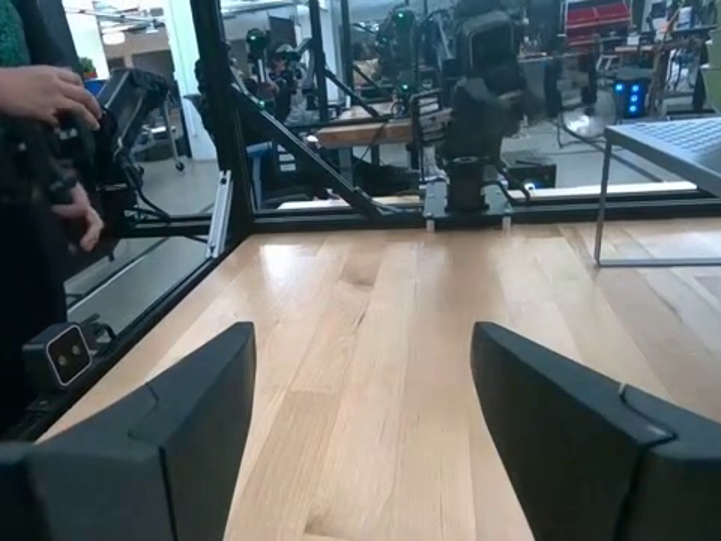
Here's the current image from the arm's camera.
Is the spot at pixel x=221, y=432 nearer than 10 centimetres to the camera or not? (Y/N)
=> Y
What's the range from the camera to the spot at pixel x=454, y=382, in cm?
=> Its depth is about 36.7 centimetres.
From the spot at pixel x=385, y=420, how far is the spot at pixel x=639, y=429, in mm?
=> About 272 millimetres, straight-line.
